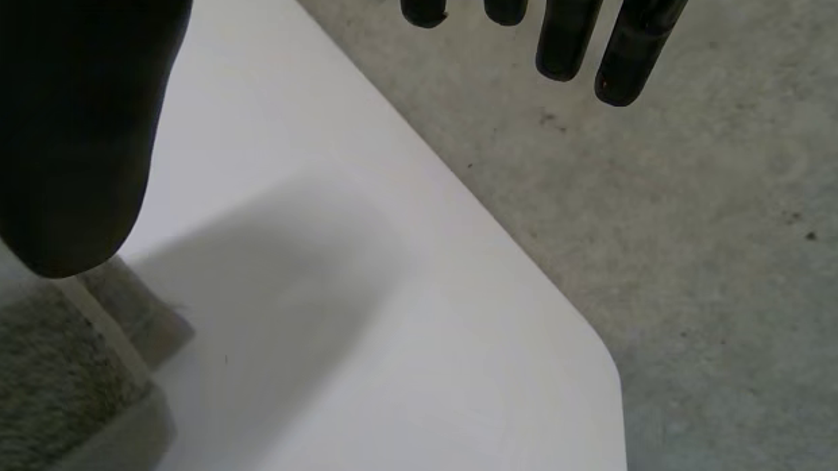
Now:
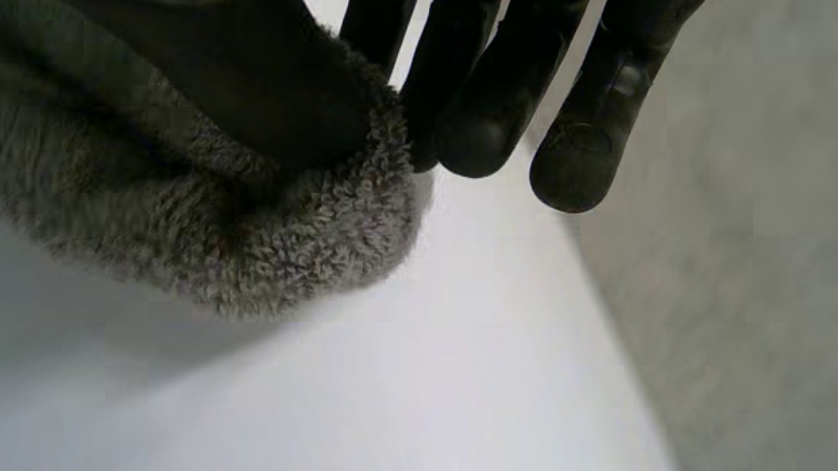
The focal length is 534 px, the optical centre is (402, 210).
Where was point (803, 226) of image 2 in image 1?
[712, 34]
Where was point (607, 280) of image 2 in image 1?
[537, 159]
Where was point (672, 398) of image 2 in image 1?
[638, 263]
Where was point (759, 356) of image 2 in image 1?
[709, 190]
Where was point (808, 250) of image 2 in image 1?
[725, 59]
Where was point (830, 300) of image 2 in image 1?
[761, 105]
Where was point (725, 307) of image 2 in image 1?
[660, 148]
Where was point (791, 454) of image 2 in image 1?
[769, 281]
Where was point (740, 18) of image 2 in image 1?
out of view
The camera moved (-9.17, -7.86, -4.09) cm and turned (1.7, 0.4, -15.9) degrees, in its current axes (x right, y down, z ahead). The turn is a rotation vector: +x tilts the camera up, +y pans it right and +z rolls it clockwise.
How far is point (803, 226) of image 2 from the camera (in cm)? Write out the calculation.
Match in image 1: (712, 34)
Lens distortion: small
With the camera's turn undone = (712, 34) rotated by (-1.7, -0.4, 15.9) degrees = (739, 142)
Shift in y = 142 - 226 = -84 px
Pixels from centre = 142 - 210 = -68 px
Depth = (focal length × move down - pixels from centre × move ahead) / shift = (534 × (-7.86) - (-68) × (-4.09)) / (-84) = (-4197.24 - 278.12) / (-84) = -4475.36 / (-84) = 53.3 cm
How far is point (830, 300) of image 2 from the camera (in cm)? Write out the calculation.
Match in image 1: (761, 105)
Lens distortion: small
With the camera's turn undone = (761, 105) rotated by (-1.7, -0.4, 15.9) degrees = (767, 222)
Shift in y = 222 - 300 = -78 px
Pixels from centre = 222 - 210 = 12 px
Depth = (focal length × move down - pixels from centre × move ahead) / shift = (534 × (-7.86) - 12 × (-4.09)) / (-78) = (-4197.24 - (-49.08)) / (-78) = -4148.16 / (-78) = 53.2 cm
